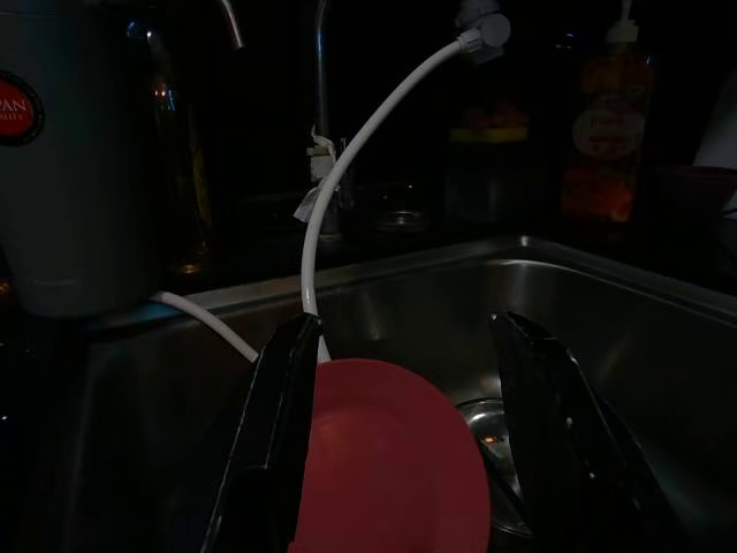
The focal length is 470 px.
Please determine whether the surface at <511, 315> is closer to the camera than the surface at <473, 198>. yes
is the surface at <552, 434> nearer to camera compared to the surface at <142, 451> yes
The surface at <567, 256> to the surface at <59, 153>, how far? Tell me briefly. The surface at <567, 256> and the surface at <59, 153> are 51.3 centimeters apart.
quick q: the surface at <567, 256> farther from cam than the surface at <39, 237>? yes
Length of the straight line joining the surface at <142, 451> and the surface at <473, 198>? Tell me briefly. distance from the surface at <142, 451> to the surface at <473, 198> is roughly 45.9 centimeters
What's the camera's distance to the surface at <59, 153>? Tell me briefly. Along the camera's viewing axis, the surface at <59, 153> is 32.2 centimeters out.
